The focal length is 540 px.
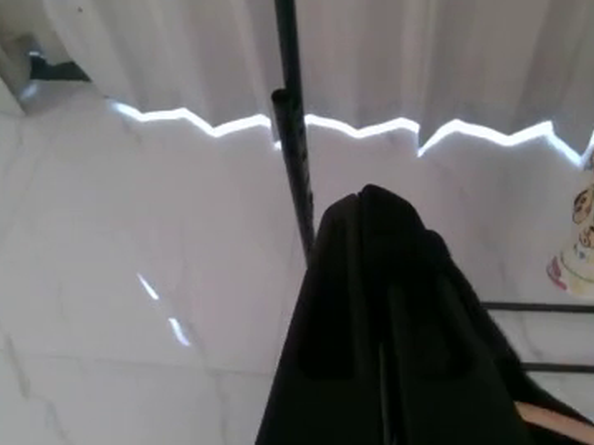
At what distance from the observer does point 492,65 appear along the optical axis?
4.159ft

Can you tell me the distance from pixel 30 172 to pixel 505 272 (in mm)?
1268

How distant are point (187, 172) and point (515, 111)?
34.35 inches

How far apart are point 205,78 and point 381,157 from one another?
0.507m

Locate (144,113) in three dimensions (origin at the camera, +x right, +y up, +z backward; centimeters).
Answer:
(-43.4, 31.3, -156.1)

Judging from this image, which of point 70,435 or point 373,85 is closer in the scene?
point 70,435

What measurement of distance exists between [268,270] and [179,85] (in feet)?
1.901

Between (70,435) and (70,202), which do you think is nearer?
(70,435)

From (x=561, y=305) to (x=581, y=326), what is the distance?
63 millimetres

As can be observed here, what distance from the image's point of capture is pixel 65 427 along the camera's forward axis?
115.3 cm

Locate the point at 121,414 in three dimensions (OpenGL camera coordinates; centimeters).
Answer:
(-37.5, -41.2, -116.3)

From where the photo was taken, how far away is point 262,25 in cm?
125.3

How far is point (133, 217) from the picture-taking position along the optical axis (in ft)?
4.592

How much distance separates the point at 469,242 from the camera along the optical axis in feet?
4.287

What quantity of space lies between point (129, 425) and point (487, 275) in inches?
34.31

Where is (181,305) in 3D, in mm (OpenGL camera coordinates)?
(-270, -195, -1276)

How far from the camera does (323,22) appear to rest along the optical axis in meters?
1.246

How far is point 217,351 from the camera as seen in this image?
3.996ft

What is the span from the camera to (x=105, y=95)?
5.144 ft

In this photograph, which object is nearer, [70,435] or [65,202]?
[70,435]

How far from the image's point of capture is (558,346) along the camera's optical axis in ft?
3.849
